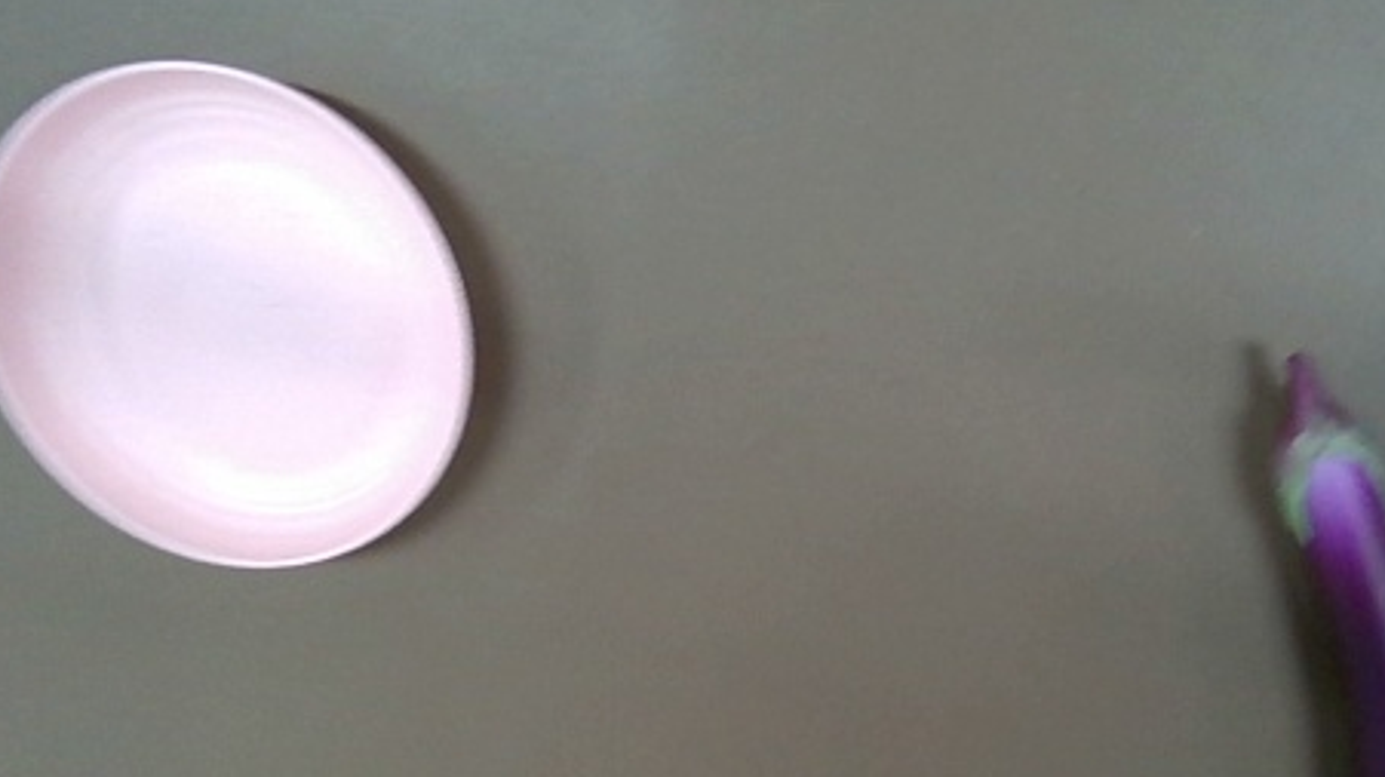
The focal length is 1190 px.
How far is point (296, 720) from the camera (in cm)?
54.6
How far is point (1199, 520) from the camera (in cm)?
49.7
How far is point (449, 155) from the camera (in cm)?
45.8
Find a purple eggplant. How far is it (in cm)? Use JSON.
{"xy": [1325, 459], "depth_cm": 44.9}
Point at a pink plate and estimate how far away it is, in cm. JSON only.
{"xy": [219, 314], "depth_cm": 47.8}
